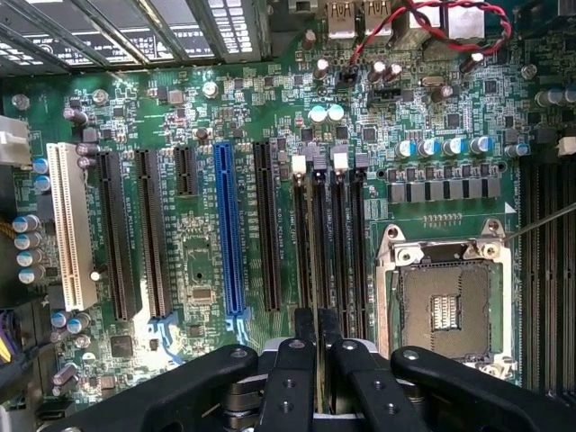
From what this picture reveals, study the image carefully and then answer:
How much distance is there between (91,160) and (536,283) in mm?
251

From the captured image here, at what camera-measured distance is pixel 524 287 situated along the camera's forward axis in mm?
199

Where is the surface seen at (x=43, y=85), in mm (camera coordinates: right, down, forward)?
(-130, -72, 186)

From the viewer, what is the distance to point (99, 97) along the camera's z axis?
0.610 ft

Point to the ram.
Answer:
[317,336]

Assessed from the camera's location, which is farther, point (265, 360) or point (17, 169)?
point (17, 169)

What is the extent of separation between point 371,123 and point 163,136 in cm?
11.2

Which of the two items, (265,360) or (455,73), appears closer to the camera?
(265,360)

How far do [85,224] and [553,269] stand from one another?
0.259m

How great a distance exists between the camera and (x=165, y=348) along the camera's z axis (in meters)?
0.182

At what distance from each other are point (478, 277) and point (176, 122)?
186 millimetres

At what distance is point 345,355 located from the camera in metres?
0.105

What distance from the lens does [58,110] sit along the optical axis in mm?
187

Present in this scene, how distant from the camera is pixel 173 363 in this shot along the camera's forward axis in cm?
20.0

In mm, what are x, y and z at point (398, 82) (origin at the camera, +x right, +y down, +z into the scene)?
(59, -74, 189)

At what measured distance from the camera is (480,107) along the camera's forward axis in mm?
191

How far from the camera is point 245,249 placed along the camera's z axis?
0.196m
